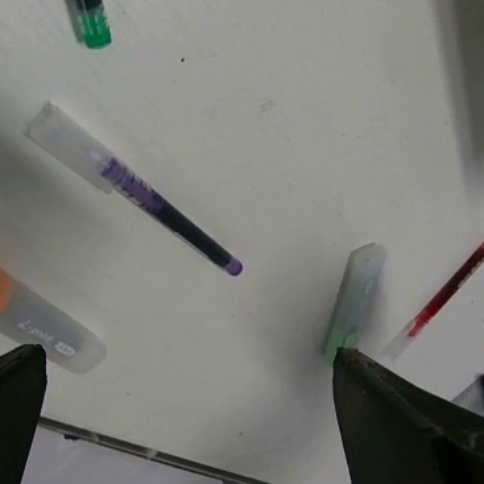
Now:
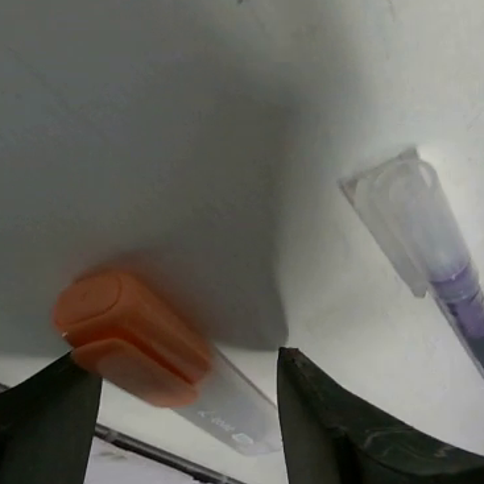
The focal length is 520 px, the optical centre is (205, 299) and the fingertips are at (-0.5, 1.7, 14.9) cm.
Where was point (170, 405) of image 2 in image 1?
out of view
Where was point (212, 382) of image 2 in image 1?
[16, 294]
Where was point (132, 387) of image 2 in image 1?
out of view
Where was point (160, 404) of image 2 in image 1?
out of view
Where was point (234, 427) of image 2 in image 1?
[52, 337]
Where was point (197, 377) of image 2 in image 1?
[3, 289]
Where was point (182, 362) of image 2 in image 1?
out of view
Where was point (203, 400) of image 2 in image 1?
[16, 310]
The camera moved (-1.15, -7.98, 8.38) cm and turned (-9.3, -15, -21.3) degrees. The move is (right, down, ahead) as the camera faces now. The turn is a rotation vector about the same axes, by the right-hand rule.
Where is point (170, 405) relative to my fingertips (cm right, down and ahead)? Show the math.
In image 1: out of view, so can't triangulate
Depth ≈ 14.2 cm
Right of the camera = (x − centre x) × depth / focal length = (170 − 205) × 14.2 / 520 = -1.0 cm
Down from the camera = (y − centre y) × depth / focal length = (405 − 299) × 14.2 / 520 = 2.9 cm
Offset = (right, down, depth) − fingertips = (-1.0, 2.9, 14.2) − (-0.5, 1.7, 14.9) = (-0.5, 1.2, -0.7) cm
Between the fingers? yes
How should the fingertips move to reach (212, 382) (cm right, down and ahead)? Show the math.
In image 1: (16, 294)
Lens distortion: small
Corrected for the turn = (16, 294) rotated by (9.3, 15, 21.3) degrees = (184, 171)
Parallax in y = 171 − 382 = -211 px
Pixels from centre = 171 − 299 = -128 px
Depth = (focal length × move down − pixels from centre × move ahead) / parallax = (520 × (-7.98) − (-128) × 8.38) / (-211) = (-4149.6 − (-1072.64)) / (-211) = -3076.96 / (-211) = 14.6 cm
Right of the camera = (x − centre x) × depth / focal length = (212 − 205) × 14.6 / 520 = 0.2 cm
Down from the camera = (y − centre y) × depth / focal length = (382 − 299) × 14.6 / 520 = 2.3 cm
Offset = (right, down, depth) − fingertips = (0.2, 2.3, 14.6) − (-0.5, 1.7, 14.9) = (0.7, 0.6, -0.3) cm
Between the fingers? yes
